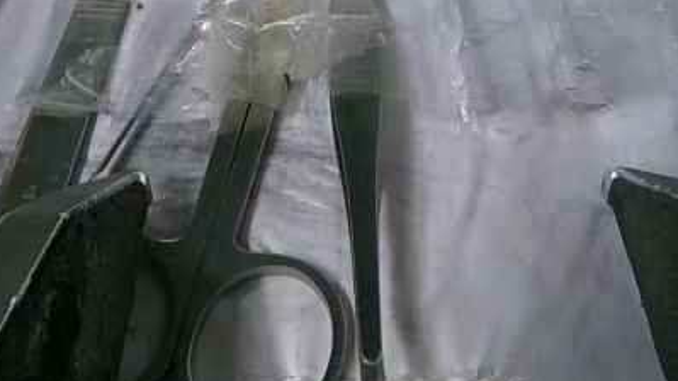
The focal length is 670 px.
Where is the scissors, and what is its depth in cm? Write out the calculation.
Pixel: (203, 264)
Endpoints: (144, 252), (342, 294)
Size in the image = sqrt((342 - 144)^2 + (294 - 252)^2) = 202 px
Real size ≈ 2.7 cm
Distance from the camera = focal length * real size / size in the image = 670 * 2.7 / 202 = 9.0 cm
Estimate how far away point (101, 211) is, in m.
0.09
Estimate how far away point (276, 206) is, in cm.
9.5
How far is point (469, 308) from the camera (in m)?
0.08
